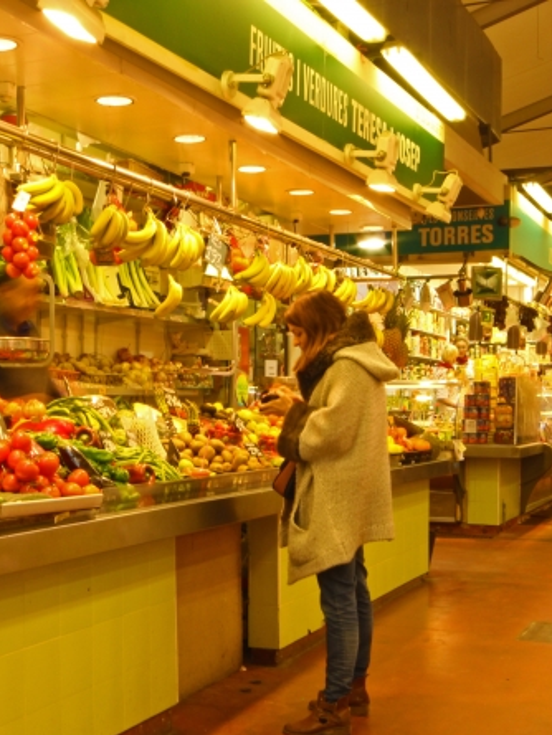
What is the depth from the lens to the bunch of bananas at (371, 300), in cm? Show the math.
Edge pixels: (355, 301), (393, 304)
Physical size across the line of sight ≈ 32.7 cm
Size in the image = √((393 - 355)² + (304 - 301)²) = 38 px
Focal length ≈ 1110 px
Depth = focal length × physical size / size in the image = 1110 × 32.7 / 38 = 955.2 cm
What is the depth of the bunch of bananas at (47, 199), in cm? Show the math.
Edge pixels: (18, 194), (82, 194)
Physical size across the line of sight ≈ 30.2 cm
Size in the image = 82 - 18 = 64 px
Depth = focal length × physical size / size in the image = 1110 × 30.2 / 64 = 523.8 cm
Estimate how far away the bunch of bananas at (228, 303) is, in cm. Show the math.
Edge pixels: (242, 291), (218, 324)
Physical size across the line of sight ≈ 28.5 cm
Size in the image = √((242 - 218)² + (324 - 291)²) = 41 px
Depth = focal length × physical size / size in the image = 1110 × 28.5 / 41 = 771.6 cm
